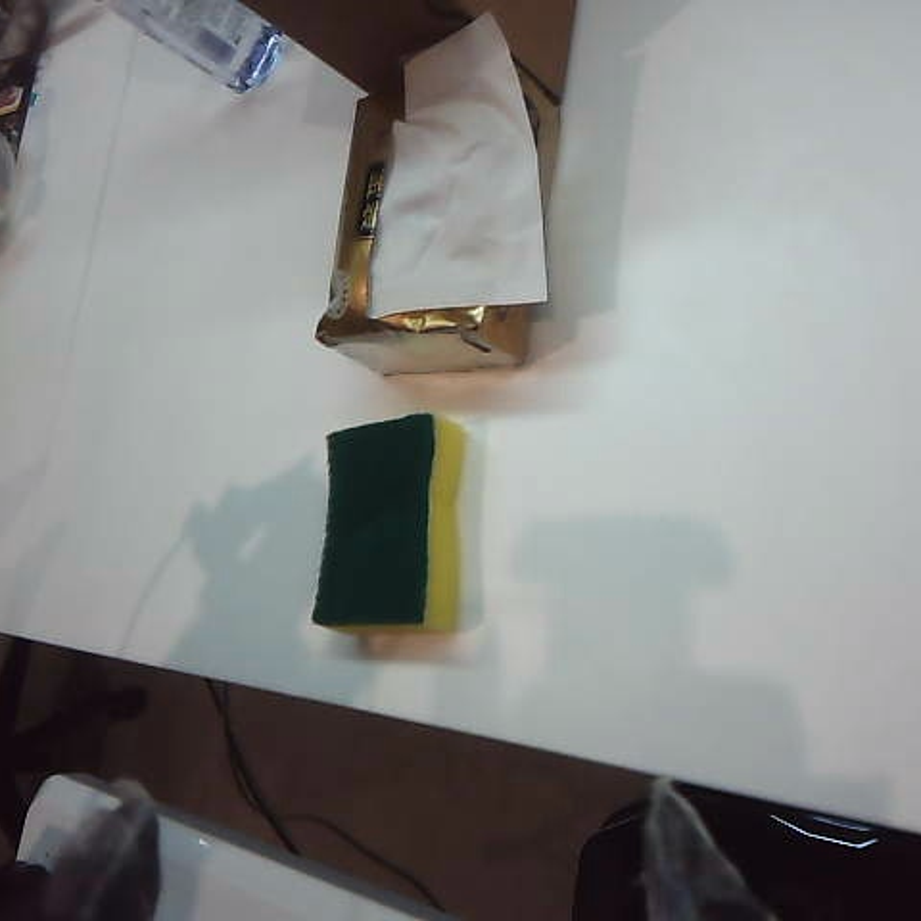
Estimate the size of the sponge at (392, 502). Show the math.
True span: about 10.1 cm
Edge pixels: (386, 628), (397, 419)
Span in pixels = sqrt((397 - 386)^2 + (628 - 419)^2) = 209 px
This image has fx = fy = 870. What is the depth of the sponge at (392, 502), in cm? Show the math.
Distance from the camera = focal length * true span / span in pixels = 870 * 10.1 / 209 = 42.0 cm
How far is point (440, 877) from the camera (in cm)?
131.7
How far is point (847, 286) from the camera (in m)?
0.34
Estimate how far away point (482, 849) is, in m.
1.29
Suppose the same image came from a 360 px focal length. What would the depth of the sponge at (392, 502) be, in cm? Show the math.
Distance from the camera = focal length * true span / span in pixels = 360 * 10.1 / 209 = 17.4 cm
